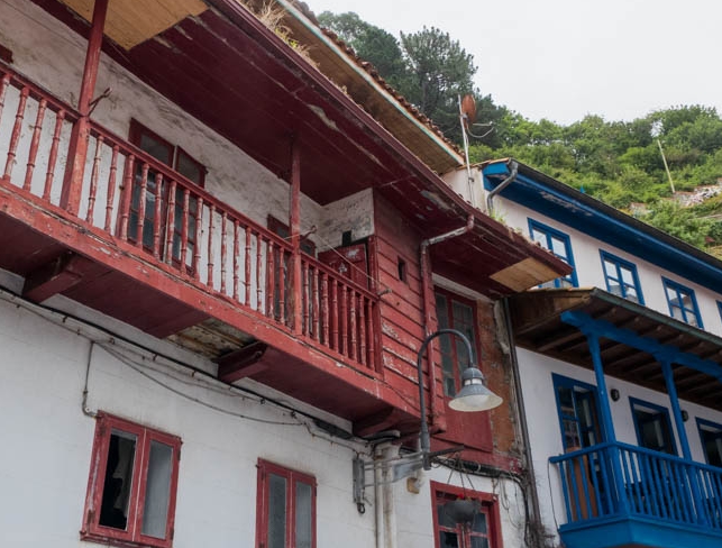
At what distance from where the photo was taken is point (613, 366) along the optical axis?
1591cm

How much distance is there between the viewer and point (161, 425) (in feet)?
25.9

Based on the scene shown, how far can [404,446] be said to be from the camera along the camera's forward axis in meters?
11.1

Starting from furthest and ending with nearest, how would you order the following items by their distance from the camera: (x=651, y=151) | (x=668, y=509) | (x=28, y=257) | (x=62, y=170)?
(x=651, y=151) → (x=668, y=509) → (x=62, y=170) → (x=28, y=257)

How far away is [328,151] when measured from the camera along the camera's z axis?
9.94 meters

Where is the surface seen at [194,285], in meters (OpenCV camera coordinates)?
(-1.51, 0.11, 7.42)

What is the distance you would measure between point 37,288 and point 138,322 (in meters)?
1.20

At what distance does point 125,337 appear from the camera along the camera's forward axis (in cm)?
772

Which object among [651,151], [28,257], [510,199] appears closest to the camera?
[28,257]

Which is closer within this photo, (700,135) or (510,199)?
(510,199)

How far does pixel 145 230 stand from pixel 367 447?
4.04 metres

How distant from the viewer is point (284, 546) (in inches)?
349

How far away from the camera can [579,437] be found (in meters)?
14.8

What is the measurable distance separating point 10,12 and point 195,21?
6.12 feet

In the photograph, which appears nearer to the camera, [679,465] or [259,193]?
[259,193]

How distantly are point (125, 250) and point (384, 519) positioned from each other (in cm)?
516

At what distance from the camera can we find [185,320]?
300 inches

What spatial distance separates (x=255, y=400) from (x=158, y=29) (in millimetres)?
4067

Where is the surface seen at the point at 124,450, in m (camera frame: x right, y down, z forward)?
(-2.16, 1.61, 7.50)

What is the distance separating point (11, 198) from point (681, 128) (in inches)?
2258

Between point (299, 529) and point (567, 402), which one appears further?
point (567, 402)

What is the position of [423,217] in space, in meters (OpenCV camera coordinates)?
(0.85, -0.78, 11.38)

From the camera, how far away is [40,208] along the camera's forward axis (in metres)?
6.18
